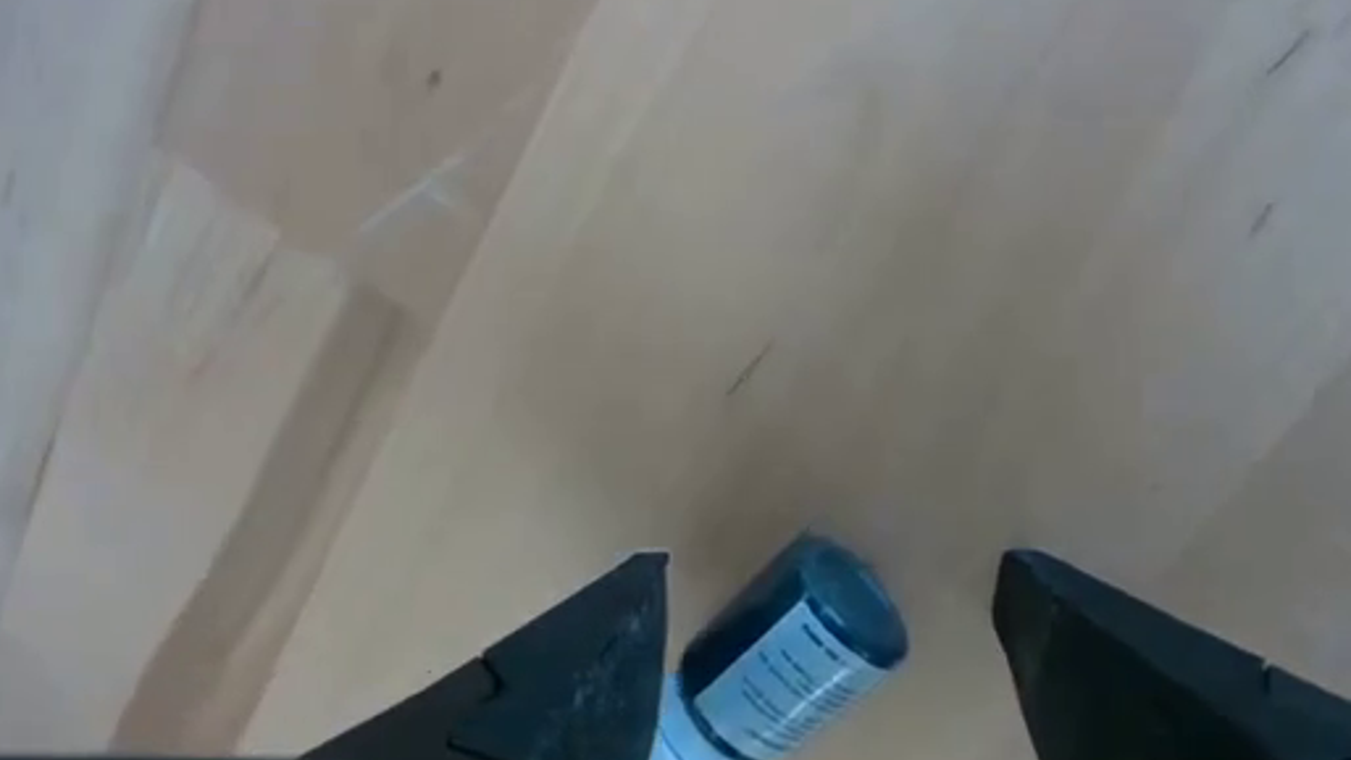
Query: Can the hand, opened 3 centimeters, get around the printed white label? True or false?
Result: True
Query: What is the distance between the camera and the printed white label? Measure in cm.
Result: 9.8 centimeters
